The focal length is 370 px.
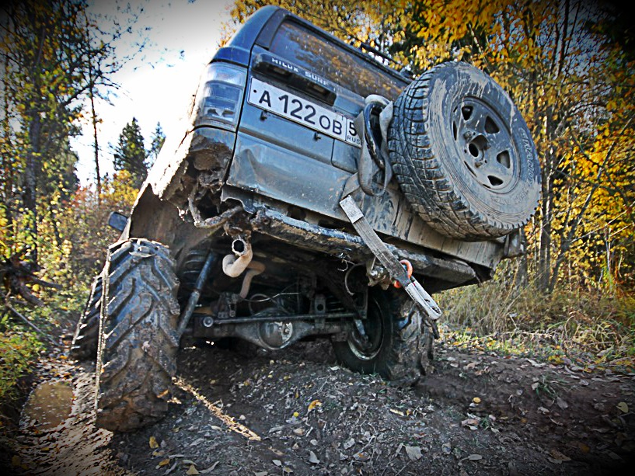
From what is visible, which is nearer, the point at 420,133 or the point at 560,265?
the point at 420,133

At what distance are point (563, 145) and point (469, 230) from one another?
4045mm

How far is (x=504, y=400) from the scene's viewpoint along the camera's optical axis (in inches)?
107

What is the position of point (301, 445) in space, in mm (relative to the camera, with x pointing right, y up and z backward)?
(-101, -1255, -2266)

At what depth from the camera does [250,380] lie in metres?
3.24

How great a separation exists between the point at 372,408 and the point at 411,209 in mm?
1374

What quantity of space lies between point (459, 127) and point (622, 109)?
12.2 ft

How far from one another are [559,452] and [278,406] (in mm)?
1747

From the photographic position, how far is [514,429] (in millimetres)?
2450

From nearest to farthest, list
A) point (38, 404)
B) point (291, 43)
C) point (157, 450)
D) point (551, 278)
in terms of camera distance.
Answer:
1. point (157, 450)
2. point (291, 43)
3. point (38, 404)
4. point (551, 278)

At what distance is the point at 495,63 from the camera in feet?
19.5

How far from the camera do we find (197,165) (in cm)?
204

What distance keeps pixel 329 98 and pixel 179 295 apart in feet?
6.85

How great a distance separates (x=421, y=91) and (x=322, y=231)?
1072mm

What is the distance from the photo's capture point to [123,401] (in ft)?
6.89

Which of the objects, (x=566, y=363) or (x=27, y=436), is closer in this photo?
(x=27, y=436)

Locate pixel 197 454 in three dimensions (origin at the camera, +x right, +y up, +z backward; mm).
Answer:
(-663, -1198, -2056)

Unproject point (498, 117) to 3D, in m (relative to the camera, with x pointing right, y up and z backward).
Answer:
(1.28, 0.86, -2.70)

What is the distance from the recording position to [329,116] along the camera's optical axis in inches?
95.2

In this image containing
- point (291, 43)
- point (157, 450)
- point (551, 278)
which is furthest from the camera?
point (551, 278)

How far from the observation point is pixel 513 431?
2.44 meters

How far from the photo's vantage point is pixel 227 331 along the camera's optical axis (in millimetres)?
2819

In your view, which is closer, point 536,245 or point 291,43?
point 291,43
